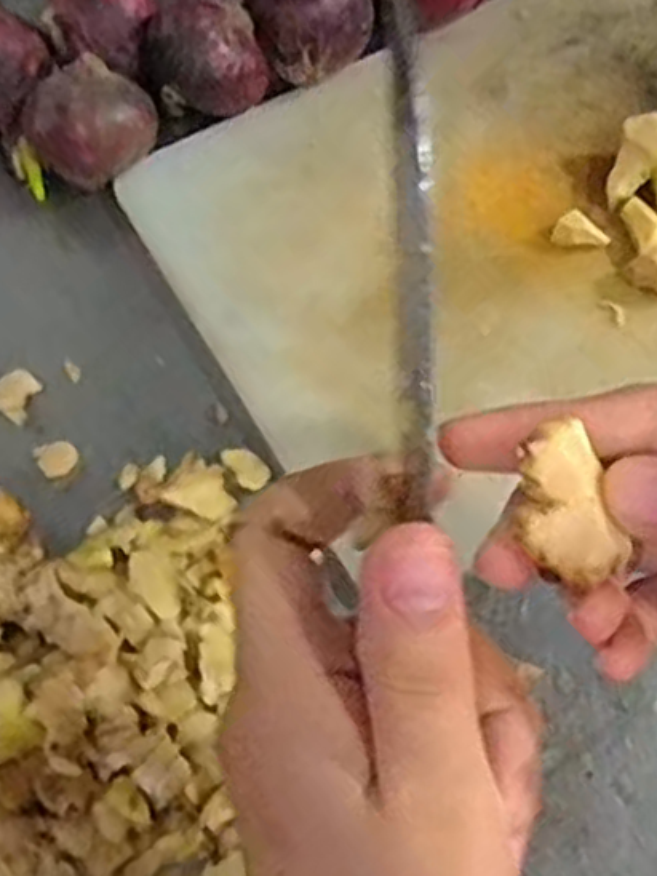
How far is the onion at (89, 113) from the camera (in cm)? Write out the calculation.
Edge pixels: (40, 161), (140, 86)
True size ≈ 5.6 cm
Size in pixels = √((140 − 40)² + (161 − 86)²) = 125 px
Focal length ≈ 1060 px
Depth = focal length × true size / size in pixels = 1060 × 5.6 / 125 = 47.5 cm
